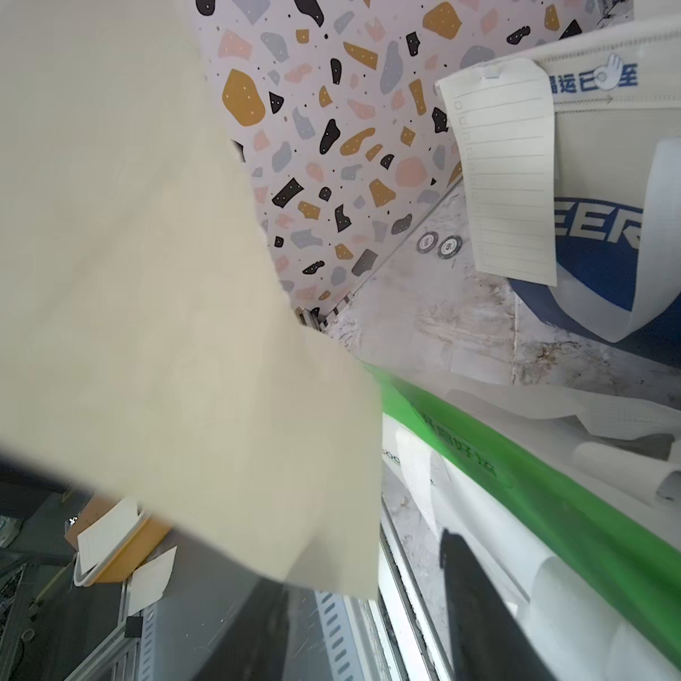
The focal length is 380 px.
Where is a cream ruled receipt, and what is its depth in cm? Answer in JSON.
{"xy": [496, 95], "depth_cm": 23.3}
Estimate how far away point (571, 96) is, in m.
0.20
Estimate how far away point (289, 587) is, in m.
0.09
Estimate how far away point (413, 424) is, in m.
0.17
